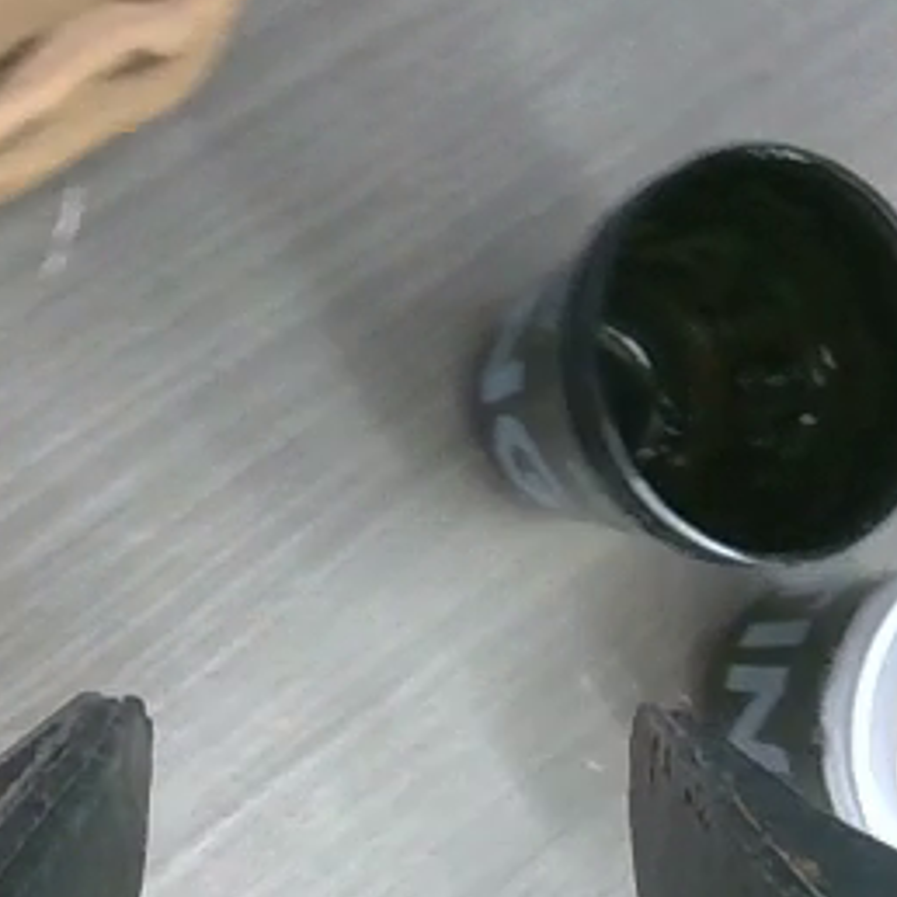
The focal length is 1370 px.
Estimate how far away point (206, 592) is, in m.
0.353
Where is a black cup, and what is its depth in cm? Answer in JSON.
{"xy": [717, 391], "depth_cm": 36.1}
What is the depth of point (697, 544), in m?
0.279
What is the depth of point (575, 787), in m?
0.387
